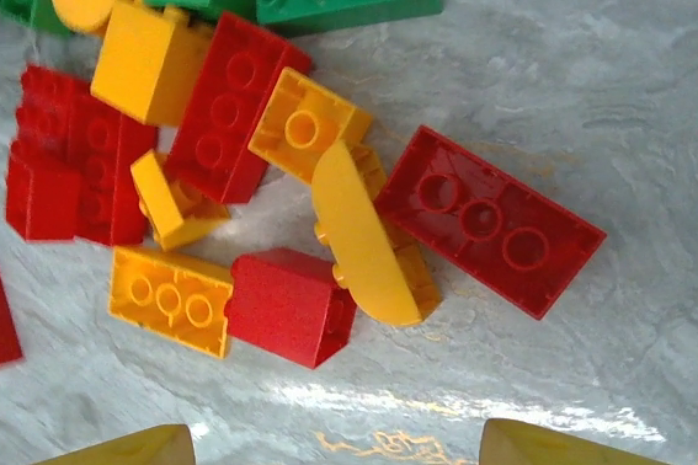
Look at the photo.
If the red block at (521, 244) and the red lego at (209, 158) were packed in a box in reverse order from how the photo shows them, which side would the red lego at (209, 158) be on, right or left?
right

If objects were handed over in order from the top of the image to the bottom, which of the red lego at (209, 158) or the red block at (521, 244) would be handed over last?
the red block

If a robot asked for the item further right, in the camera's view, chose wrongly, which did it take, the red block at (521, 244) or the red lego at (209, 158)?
the red lego

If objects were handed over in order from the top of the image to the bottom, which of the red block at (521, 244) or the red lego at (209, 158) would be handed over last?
the red block

